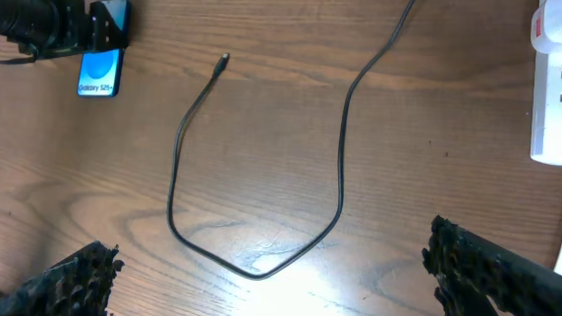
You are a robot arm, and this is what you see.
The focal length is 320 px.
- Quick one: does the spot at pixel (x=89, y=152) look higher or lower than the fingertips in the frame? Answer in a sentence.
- In the frame, the spot at pixel (x=89, y=152) appears higher than the fingertips.
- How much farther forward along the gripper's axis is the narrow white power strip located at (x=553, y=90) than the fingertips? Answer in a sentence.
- Counting only the direction the gripper points, the narrow white power strip located at (x=553, y=90) is ahead of the jaw tips by 216 mm.
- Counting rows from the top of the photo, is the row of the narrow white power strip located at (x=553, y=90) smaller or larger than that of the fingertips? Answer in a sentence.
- The row number is smaller for the narrow white power strip located at (x=553, y=90).
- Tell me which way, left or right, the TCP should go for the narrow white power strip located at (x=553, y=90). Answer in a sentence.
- To line up with the narrow white power strip located at (x=553, y=90), the gripper must shift right.
